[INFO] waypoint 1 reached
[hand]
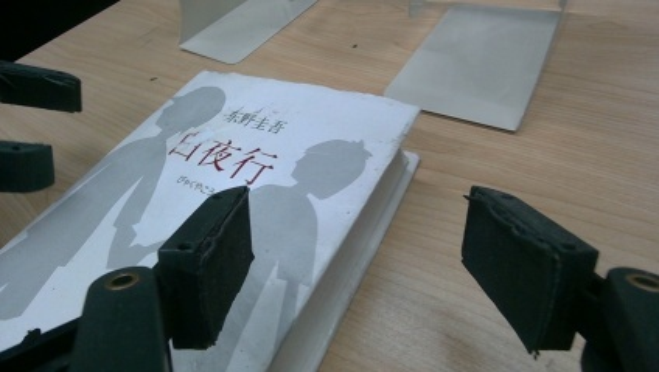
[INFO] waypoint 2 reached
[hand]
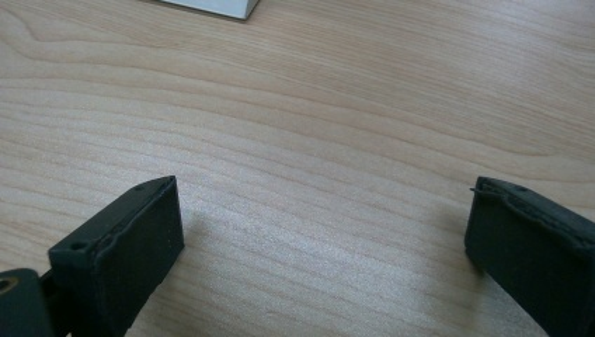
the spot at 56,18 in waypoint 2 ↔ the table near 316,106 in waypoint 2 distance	13.4cm
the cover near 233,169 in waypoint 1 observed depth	14.8cm
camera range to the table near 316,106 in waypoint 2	12.1cm
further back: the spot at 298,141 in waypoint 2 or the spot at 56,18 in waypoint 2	the spot at 56,18 in waypoint 2
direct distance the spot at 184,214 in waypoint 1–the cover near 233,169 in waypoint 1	2.8cm
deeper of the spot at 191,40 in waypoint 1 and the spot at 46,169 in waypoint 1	the spot at 191,40 in waypoint 1
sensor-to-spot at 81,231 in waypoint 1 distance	14.4cm
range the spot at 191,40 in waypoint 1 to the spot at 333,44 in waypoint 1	15.3cm
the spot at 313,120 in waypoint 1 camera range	15.7cm
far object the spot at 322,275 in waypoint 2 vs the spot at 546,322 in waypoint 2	the spot at 322,275 in waypoint 2
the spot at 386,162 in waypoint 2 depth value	11.0cm
